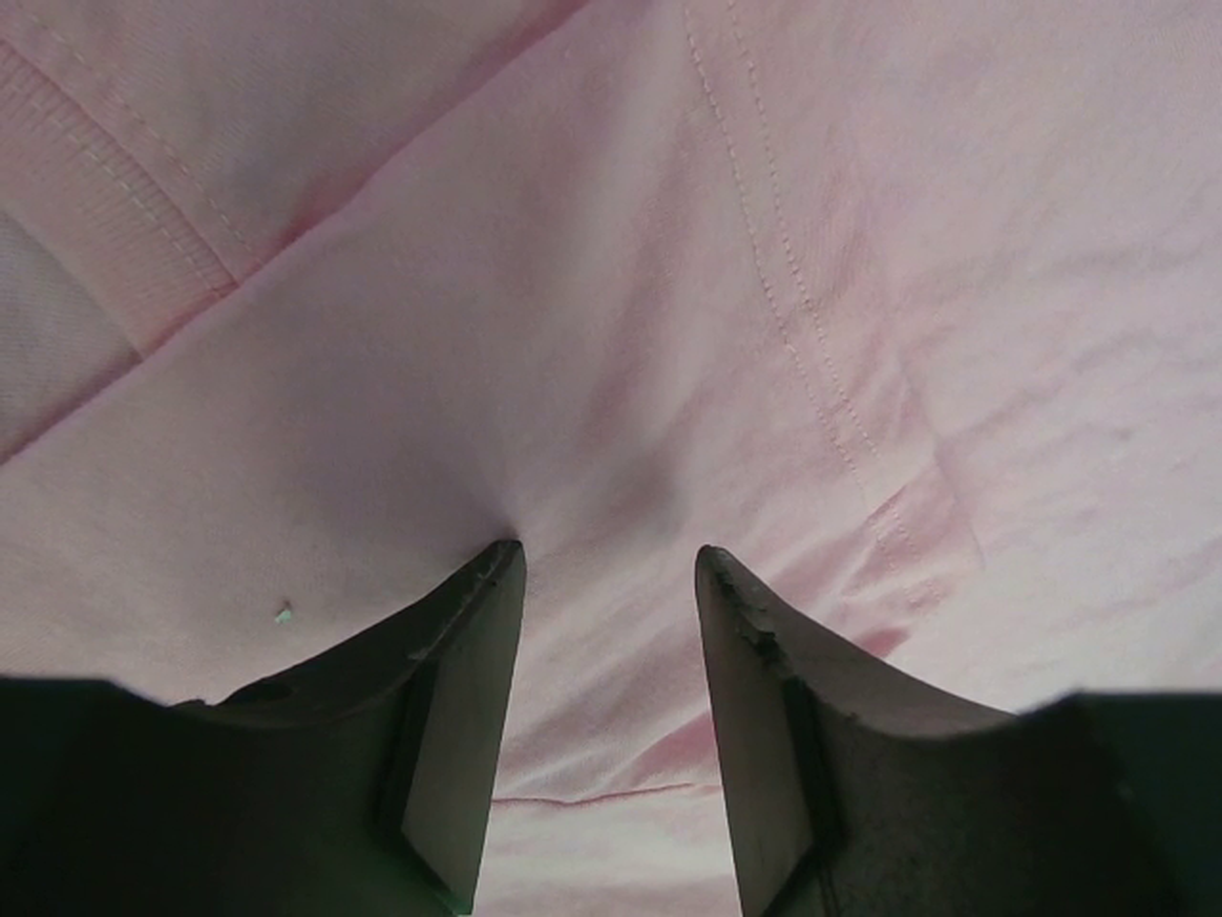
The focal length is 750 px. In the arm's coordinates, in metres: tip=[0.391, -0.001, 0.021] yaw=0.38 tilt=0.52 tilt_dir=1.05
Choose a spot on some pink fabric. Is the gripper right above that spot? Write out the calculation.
Pink fabric: at (833, 287)
Spot straight below the gripper: (587, 537)
Offset right in the image ≈ 0.053 m
Offset up in the image ≈ 0.048 m
Image right, in the arm's axes = (cos(yaw), sin(yaw)) = (cos(0.38), sin(0.38)) = (0.929, 0.371)
Image up, in the arm's axes = (-sin(yaw), cos(yaw)) = (-0.371, 0.929)
Move = offset right × image right + offset up × image up = 0.053 × (0.929, 0.371) + 0.048 × (-0.371, 0.929) = (0.031, 0.064) m
Target = tip + move = (0.391, -0.001) + (0.031, 0.064) = (0.422, 0.063) m
Length of the move = √(0.031² + 0.064²) = 0.071 m
Lined up (within 0.02 m)? 0.071 ≥ 0.02, so no
